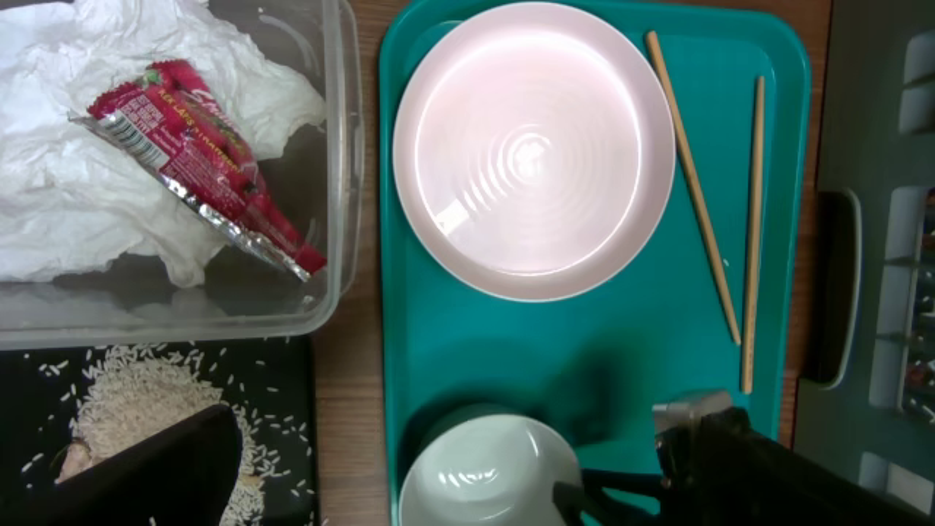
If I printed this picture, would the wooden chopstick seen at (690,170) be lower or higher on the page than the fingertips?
In the picture, the wooden chopstick seen at (690,170) appears higher than the fingertips.
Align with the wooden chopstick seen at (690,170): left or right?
The answer is right.
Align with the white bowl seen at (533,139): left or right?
The answer is right.
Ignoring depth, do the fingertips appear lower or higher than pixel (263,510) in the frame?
In the frame, the fingertips appear higher than pixel (263,510).
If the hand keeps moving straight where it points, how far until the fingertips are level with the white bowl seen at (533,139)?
24.9 cm ahead.
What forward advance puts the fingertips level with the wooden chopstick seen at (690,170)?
About 26.4 cm along the axis.
